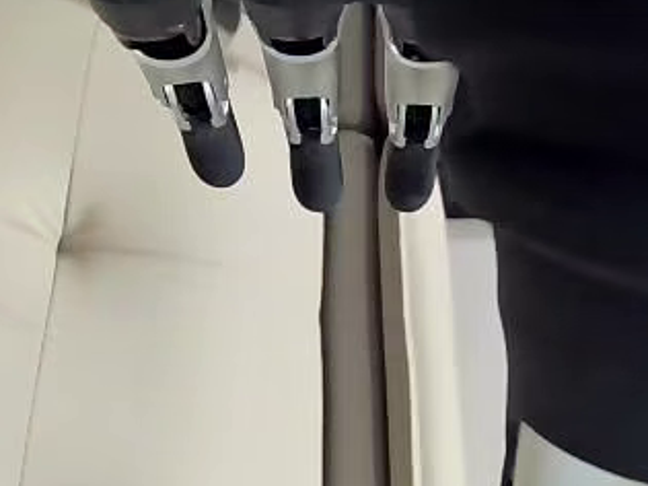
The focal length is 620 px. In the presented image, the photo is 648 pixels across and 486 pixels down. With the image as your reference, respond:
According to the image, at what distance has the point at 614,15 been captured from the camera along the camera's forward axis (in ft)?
0.156

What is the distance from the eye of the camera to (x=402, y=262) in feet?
1.797

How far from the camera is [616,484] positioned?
6.0 cm

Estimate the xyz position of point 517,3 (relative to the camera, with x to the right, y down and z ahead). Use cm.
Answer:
(1.7, -2.1, 5.3)

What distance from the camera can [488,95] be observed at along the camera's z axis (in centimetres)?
6.0

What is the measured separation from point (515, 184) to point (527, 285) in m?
0.011

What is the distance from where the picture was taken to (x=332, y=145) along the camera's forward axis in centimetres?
19.0

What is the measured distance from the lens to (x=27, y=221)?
456mm

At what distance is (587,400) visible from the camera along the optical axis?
5.9 centimetres

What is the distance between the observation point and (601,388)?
0.058 metres

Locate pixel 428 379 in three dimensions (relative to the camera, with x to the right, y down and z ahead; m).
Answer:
(0.087, 0.114, 0.507)

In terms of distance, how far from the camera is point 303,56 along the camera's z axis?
0.506ft

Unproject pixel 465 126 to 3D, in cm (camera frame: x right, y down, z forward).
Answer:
(1.5, -1.2, 6.5)

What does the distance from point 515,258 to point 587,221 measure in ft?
0.037

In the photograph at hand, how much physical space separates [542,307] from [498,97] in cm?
2.2
